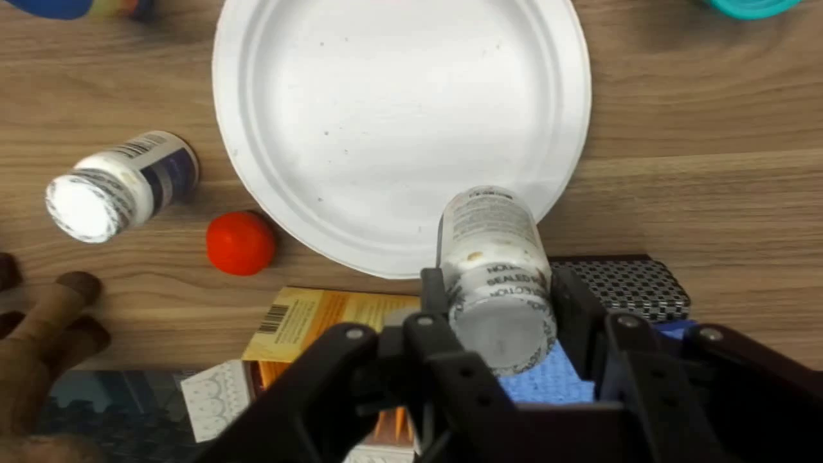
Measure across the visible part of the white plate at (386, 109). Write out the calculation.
Actual size: about 21.9 cm
Edges: (223, 139), (585, 139)
Apparent size = 585 - 223 = 362 px
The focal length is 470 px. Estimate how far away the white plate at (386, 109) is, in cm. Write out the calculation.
Distance = focal length * actual size / apparent size = 470 * 21.9 / 362 = 28.4 cm
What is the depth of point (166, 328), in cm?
39.6
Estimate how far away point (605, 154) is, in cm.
29.4
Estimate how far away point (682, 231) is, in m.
0.312
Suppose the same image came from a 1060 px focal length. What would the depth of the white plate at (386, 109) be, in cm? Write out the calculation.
Distance = focal length * actual size / apparent size = 1060 * 21.9 / 362 = 64.1 cm
